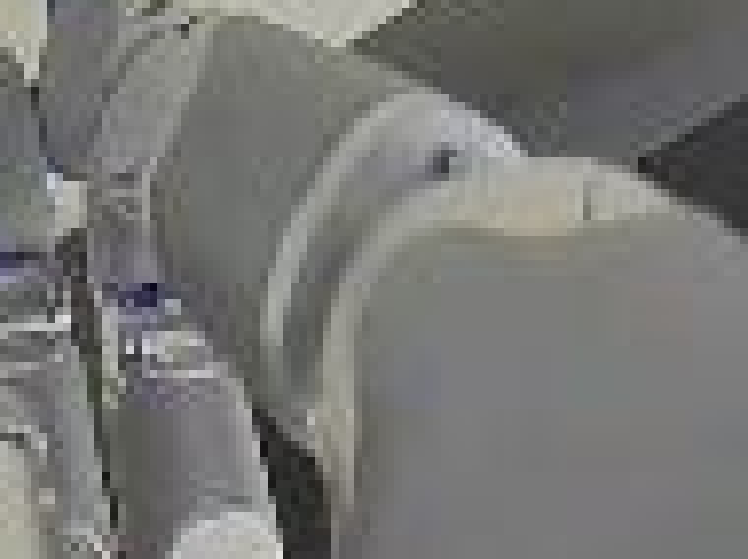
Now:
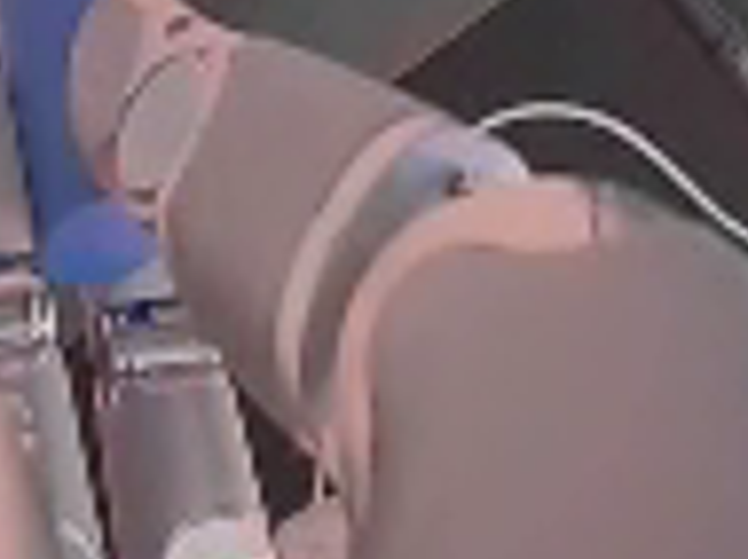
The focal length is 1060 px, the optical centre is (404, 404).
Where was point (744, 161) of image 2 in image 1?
out of view
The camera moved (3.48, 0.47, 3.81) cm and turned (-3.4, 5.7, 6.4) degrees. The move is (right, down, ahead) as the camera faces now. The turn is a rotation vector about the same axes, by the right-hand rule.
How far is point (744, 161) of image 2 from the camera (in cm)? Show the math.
Match in image 1: out of view, so can't triangulate
Depth by eye: about 66.2 cm
